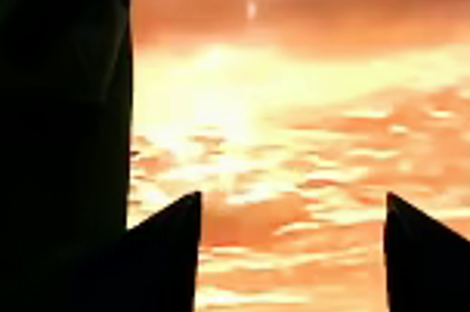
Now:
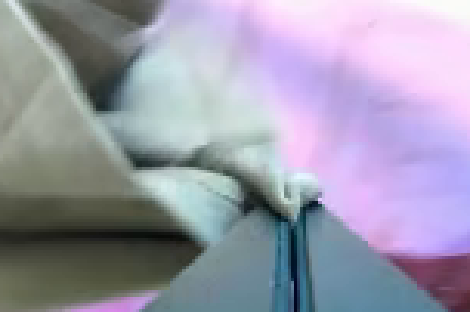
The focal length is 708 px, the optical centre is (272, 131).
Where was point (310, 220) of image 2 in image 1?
on the gripper
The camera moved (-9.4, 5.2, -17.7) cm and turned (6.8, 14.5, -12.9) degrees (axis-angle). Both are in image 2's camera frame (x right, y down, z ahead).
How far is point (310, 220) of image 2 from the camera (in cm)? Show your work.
Match in image 1: it moves with the camera, so can't triangulate
Estimated depth ≈ 14.8 cm
